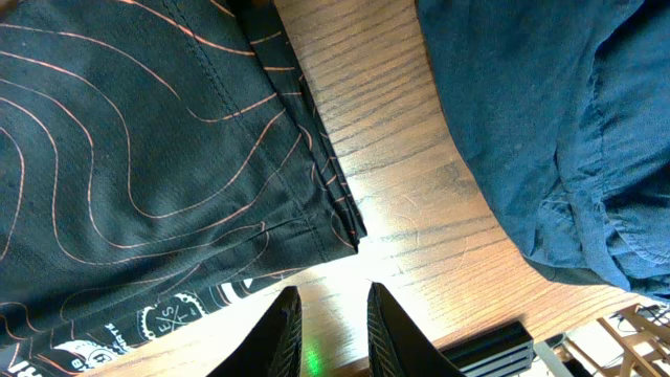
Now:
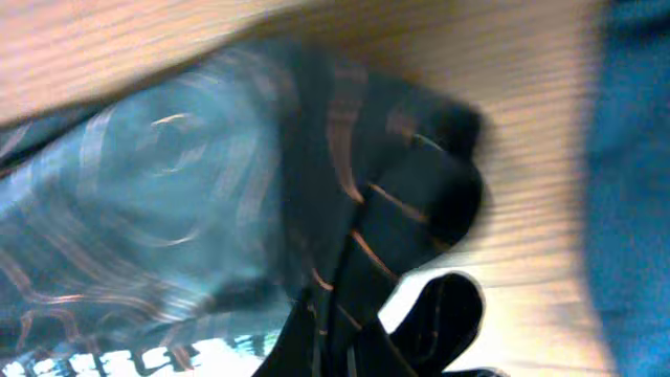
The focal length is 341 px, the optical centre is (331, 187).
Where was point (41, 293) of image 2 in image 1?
out of view
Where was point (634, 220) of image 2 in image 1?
[467, 65]
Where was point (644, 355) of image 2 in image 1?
[501, 184]
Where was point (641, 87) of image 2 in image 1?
out of view
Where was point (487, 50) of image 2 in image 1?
out of view
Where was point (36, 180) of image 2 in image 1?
out of view
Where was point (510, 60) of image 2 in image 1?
out of view
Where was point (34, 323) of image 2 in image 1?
out of view
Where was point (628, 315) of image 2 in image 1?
[483, 154]
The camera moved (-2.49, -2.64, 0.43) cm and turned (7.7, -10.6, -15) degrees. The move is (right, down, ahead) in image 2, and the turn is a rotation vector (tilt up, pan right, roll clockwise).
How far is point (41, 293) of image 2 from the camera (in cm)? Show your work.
In image 1: out of view, so can't triangulate
Estimated depth: about 18.4 cm
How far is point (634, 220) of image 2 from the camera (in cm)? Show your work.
In image 1: (467, 65)
Lens distortion: small
Corrected for the turn = (467, 65) rotated by (-7.7, 10.6, 15) degrees = (564, 154)
Shift in x = 564 - 634 = -70 px
Pixels from centre = 564 - 331 = 233 px
Depth = (focal length * move right - pixels from centre * move ahead) / shift = (341 * (-2.49) - 233 * 0.43) / (-70) = (-849.09 - 100.19) / (-70) = -949.28 / (-70) = 13.6 cm
